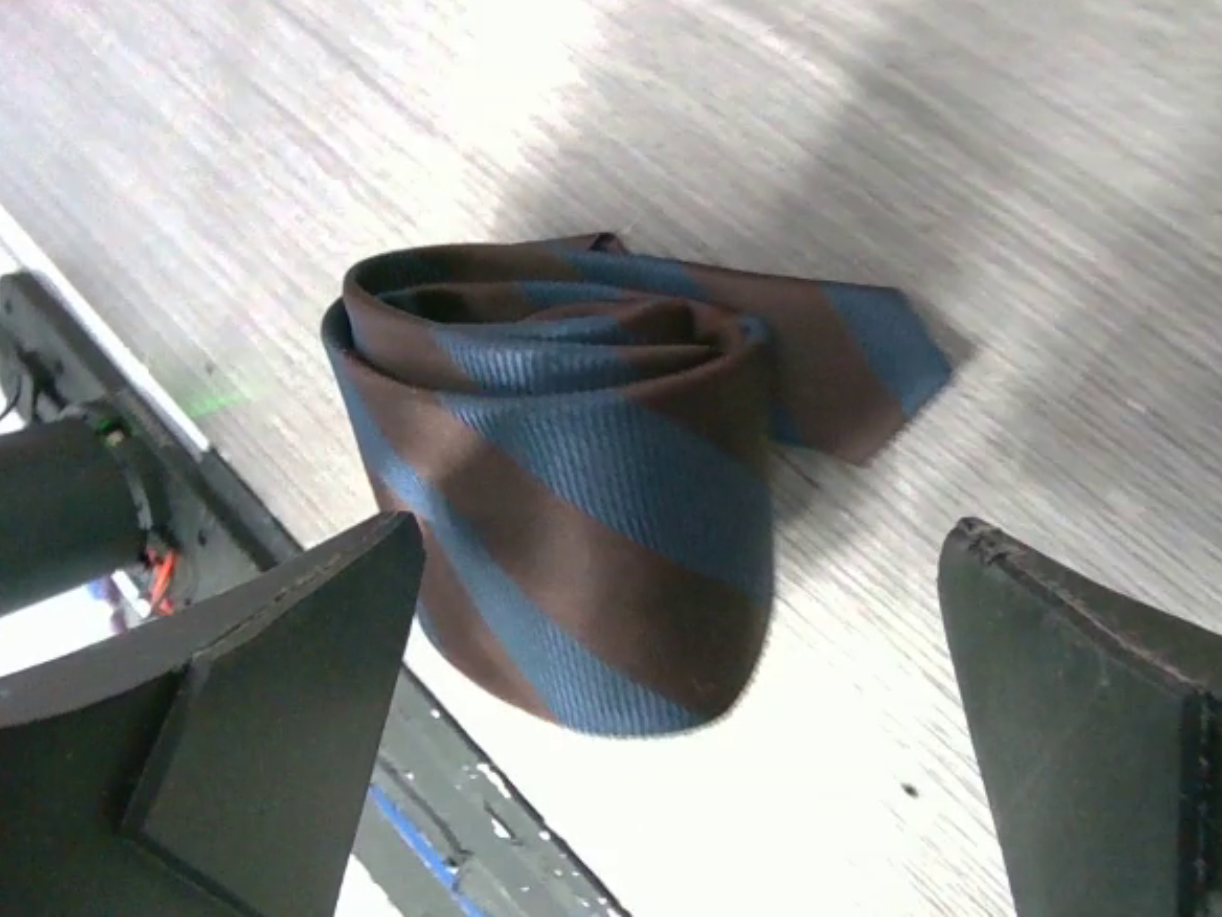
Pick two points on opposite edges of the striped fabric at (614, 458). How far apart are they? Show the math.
True span ≈ 8.8 cm
Endpoints: (563, 725), (654, 258)
Apparent span = sqrt((654 - 563)^2 + (725 - 258)^2) = 476 px
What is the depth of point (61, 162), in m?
0.33
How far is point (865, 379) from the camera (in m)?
0.17
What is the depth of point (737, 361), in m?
0.14
